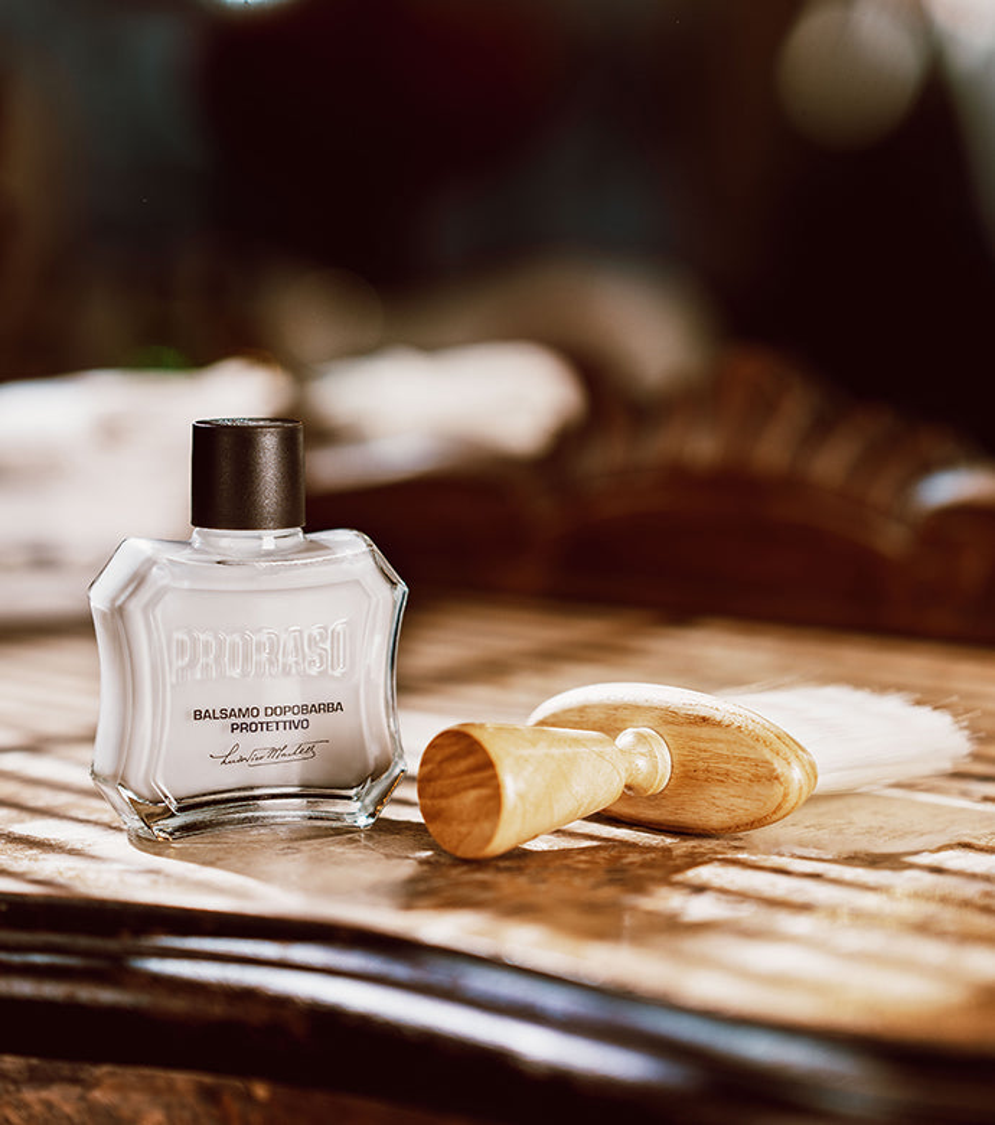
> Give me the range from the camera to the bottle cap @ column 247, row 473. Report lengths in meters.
I'd say 0.515 meters.
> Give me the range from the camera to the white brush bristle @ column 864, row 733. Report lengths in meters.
I'd say 0.566 meters.
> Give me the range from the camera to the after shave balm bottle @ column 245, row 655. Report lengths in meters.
I'd say 0.529 meters.
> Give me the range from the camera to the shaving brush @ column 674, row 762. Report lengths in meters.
I'd say 0.524 meters.
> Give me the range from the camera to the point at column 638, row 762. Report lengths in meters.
I'd say 0.515 meters.
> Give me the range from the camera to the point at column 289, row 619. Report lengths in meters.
I'd say 0.533 meters.
